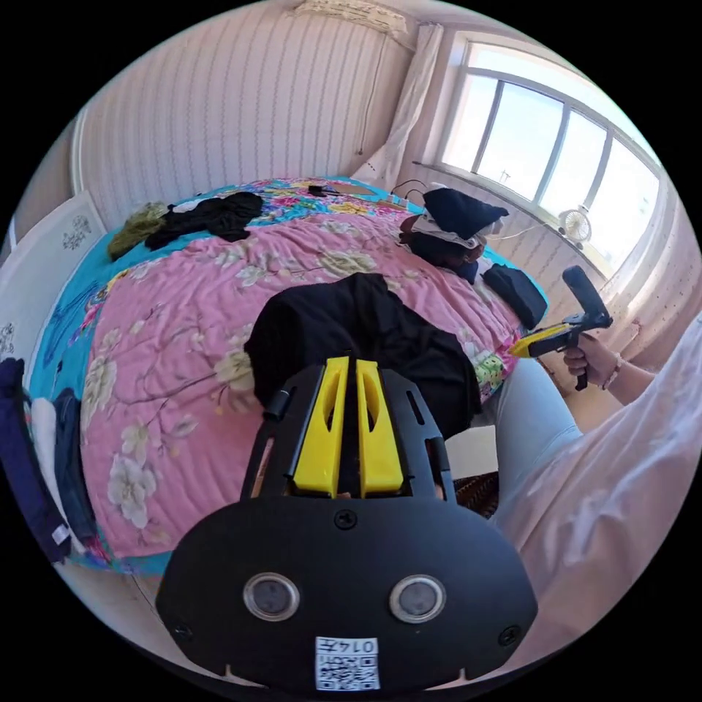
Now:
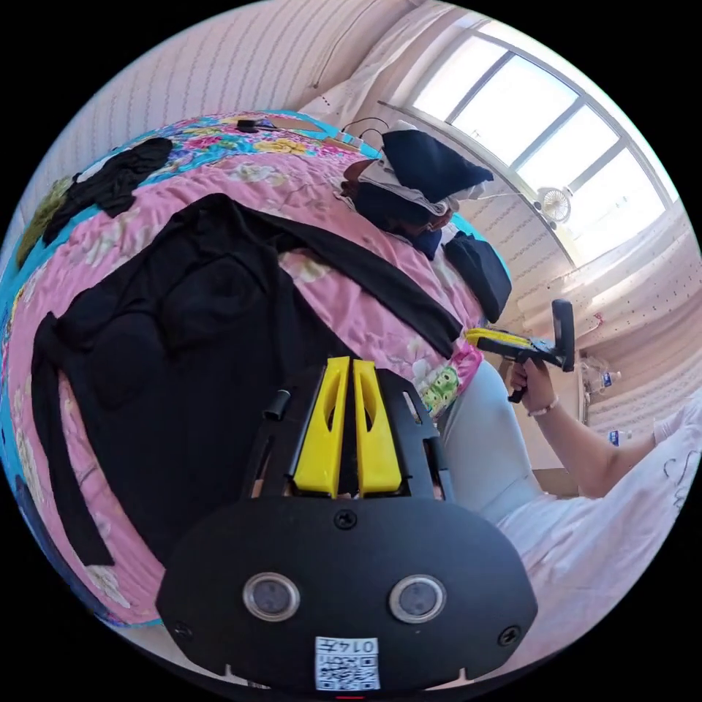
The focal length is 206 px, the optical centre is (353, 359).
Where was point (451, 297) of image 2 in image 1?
[491, 308]
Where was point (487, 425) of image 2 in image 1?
[531, 394]
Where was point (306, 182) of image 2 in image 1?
[374, 234]
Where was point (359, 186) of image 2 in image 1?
[412, 235]
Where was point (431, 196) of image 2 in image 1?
[463, 235]
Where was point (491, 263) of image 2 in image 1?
[524, 284]
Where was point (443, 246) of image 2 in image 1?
[481, 274]
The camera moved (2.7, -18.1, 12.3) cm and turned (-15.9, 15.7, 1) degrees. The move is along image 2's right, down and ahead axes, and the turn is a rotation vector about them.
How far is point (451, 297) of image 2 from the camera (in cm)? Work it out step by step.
Same point in image 1: (491, 308)
Lens distortion: too large to triangulate
Estimated depth ≈ 48.6 cm
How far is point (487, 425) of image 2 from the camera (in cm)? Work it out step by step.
Same point in image 1: (531, 394)
Lens distortion: too large to triangulate
Estimated depth ≈ 36.3 cm
